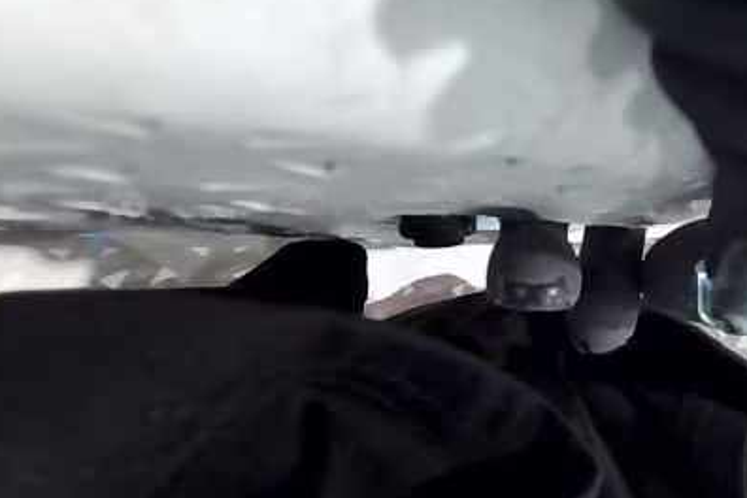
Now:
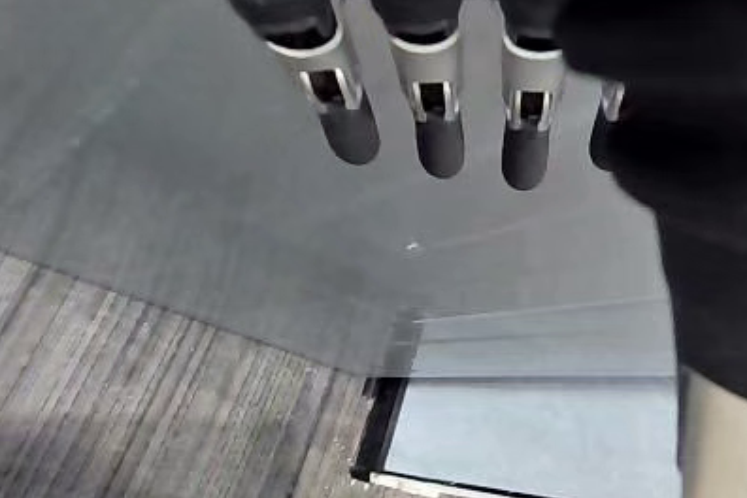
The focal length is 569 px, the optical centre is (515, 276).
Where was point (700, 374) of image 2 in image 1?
on the gripper
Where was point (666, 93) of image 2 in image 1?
on the gripper
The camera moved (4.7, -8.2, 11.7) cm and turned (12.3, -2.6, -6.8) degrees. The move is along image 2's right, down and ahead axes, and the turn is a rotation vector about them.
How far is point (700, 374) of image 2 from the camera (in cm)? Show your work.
Match in image 1: it moves with the camera, so can't triangulate
Depth by eye ≈ 8.4 cm
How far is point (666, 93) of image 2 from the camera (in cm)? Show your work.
Match in image 1: it moves with the camera, so can't triangulate
Depth by eye ≈ 5.9 cm
